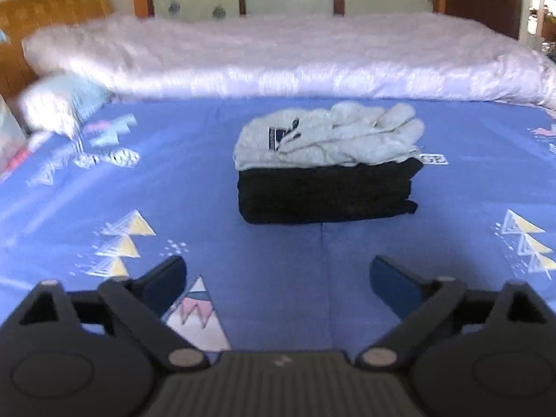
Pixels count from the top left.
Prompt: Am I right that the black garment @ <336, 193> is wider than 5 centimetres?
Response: Yes

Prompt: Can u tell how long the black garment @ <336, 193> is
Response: About 24.0 centimetres

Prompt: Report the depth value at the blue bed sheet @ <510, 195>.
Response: About 44.9 centimetres

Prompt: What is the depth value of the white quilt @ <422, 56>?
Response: About 80.8 centimetres

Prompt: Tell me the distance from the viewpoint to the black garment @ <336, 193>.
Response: About 41.3 centimetres

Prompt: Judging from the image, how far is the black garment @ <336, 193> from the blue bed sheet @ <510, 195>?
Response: About 31.4 centimetres

